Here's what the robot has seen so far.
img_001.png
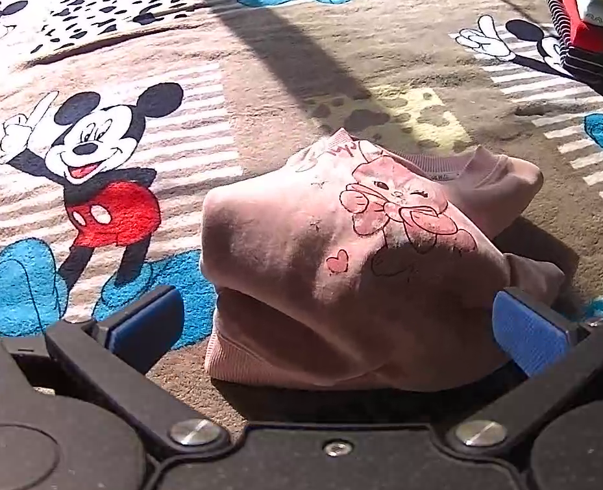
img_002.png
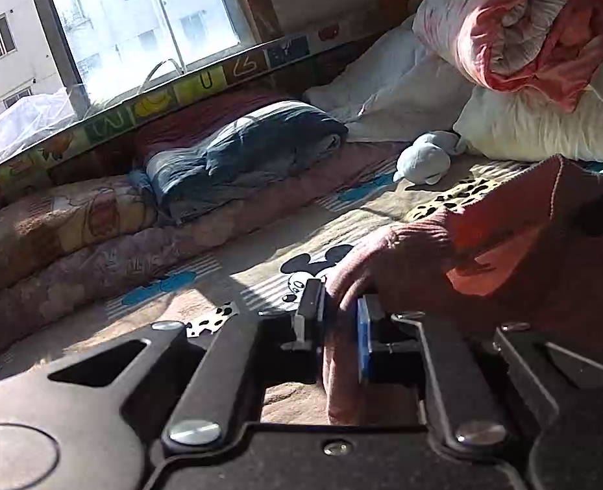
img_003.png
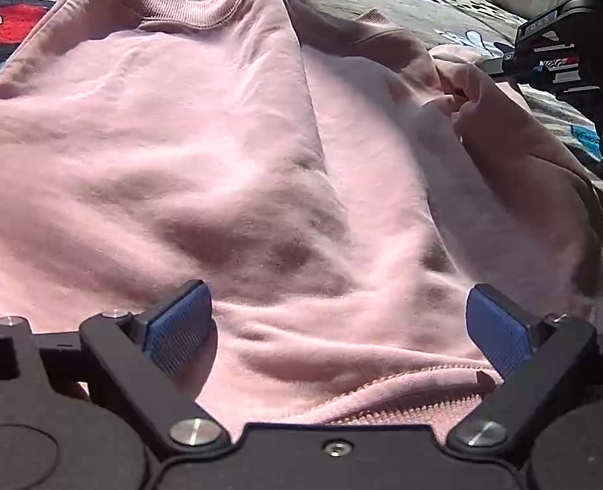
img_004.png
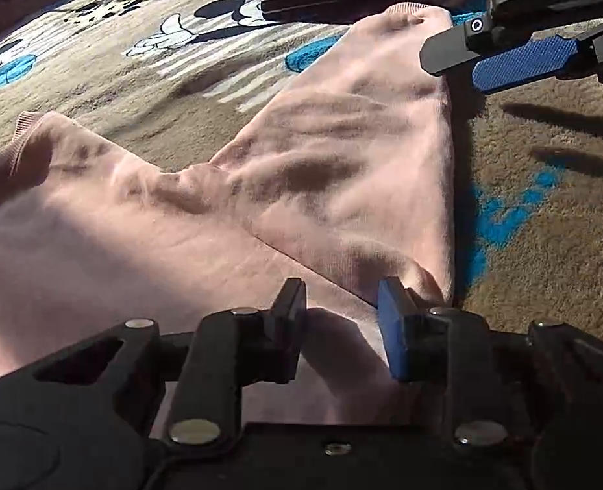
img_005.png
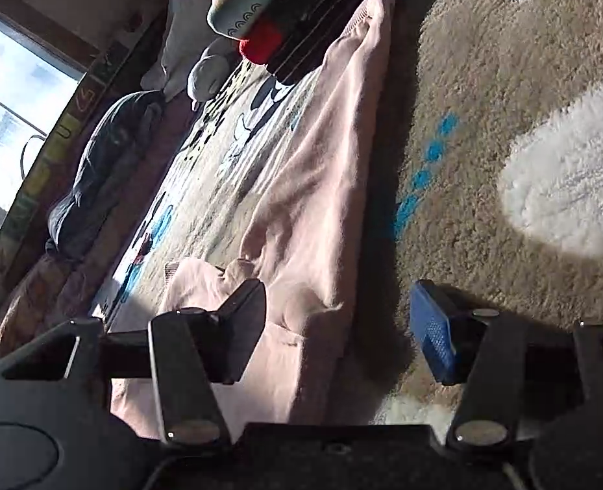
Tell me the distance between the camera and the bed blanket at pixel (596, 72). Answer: 127 millimetres from the camera.
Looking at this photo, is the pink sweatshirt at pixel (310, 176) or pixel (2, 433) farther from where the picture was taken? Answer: It's the pink sweatshirt at pixel (310, 176).
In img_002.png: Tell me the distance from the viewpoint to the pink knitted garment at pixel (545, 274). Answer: I'd estimate 181 millimetres.
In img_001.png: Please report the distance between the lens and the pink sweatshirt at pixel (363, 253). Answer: About 238 millimetres from the camera.
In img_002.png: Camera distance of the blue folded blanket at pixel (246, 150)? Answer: Looks like 1286 millimetres.
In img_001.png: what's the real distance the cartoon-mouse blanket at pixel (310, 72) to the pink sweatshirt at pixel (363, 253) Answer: Around 344 millimetres, point to point.
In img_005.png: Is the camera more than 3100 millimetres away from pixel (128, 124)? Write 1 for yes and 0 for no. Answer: 0
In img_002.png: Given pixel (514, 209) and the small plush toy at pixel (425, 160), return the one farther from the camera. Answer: The small plush toy at pixel (425, 160) is the more distant one.
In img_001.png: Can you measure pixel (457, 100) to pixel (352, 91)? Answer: I'd say 115 millimetres.
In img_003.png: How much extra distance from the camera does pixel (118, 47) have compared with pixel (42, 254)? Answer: By about 118 millimetres.
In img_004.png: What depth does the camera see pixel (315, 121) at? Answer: The depth is 226 millimetres.
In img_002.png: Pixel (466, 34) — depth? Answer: It's 893 millimetres away.
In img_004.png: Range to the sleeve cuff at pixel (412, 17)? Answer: Approximately 291 millimetres.
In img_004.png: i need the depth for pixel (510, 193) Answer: The depth is 186 millimetres.
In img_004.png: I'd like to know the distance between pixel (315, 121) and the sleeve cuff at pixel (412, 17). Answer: About 130 millimetres, straight-line.
